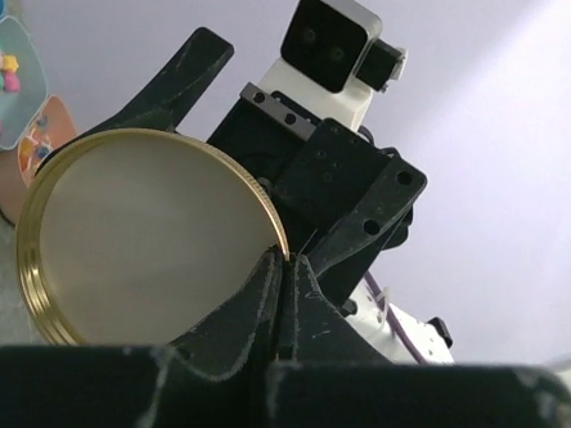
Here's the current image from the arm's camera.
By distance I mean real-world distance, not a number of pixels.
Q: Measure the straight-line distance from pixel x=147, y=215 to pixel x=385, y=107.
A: 72.1 cm
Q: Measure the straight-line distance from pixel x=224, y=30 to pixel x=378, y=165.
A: 58.8 cm
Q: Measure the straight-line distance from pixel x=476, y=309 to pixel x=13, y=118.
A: 80.1 cm
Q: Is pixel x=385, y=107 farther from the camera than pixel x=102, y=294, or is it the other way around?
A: Pixel x=385, y=107
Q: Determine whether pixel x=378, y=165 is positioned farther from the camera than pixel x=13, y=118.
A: Nope
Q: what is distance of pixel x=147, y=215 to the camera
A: 15.4 cm
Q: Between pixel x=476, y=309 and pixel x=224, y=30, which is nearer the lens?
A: Pixel x=224, y=30
